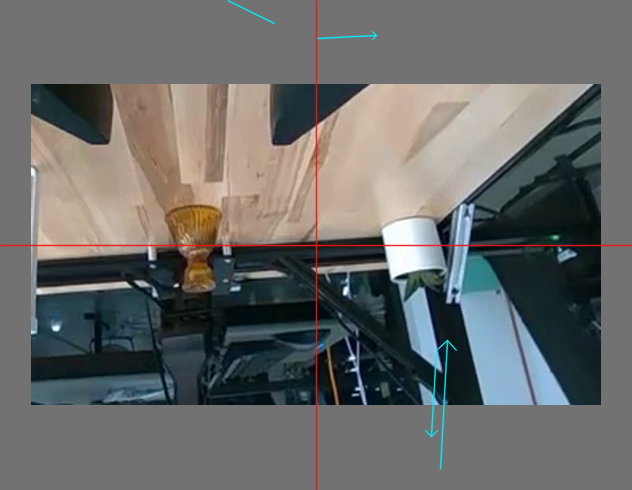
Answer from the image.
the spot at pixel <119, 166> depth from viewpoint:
48 cm.
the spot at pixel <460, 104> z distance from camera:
48 cm.
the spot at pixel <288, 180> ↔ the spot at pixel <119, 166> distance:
19 cm.
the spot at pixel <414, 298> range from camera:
83 cm.
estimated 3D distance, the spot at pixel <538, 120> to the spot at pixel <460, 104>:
10 cm.
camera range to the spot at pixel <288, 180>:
58 cm.
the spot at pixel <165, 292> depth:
75 cm.
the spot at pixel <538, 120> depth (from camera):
53 cm.
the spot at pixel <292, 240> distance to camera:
77 cm.
